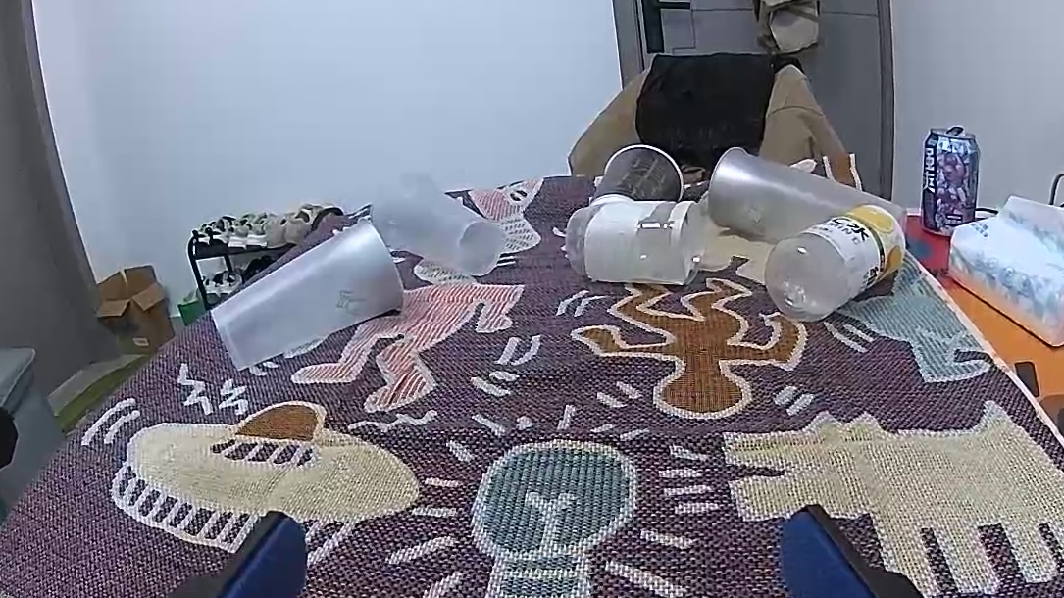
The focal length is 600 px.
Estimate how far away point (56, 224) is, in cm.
207.3
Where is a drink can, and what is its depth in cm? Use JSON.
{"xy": [949, 177], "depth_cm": 50.6}
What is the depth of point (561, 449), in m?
0.321
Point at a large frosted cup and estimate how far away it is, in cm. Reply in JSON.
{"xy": [306, 293], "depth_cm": 46.1}
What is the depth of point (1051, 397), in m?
0.289
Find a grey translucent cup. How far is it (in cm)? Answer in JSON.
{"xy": [776, 205], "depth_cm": 52.9}
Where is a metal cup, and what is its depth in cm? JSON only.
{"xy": [642, 173], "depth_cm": 57.6}
